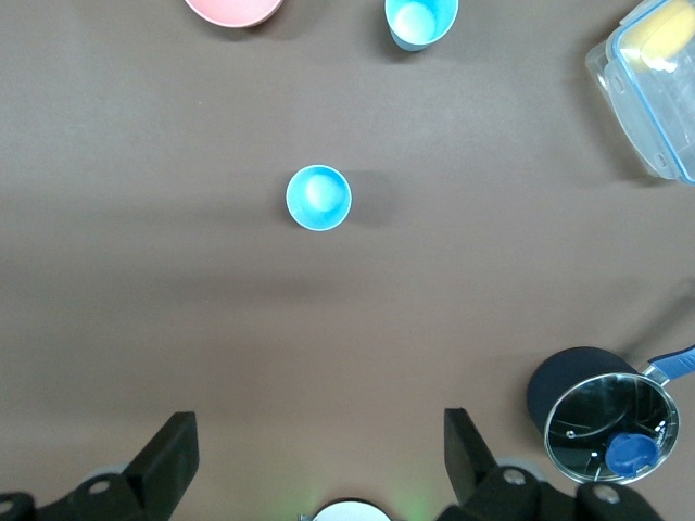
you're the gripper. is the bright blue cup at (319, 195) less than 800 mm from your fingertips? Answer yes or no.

Yes.

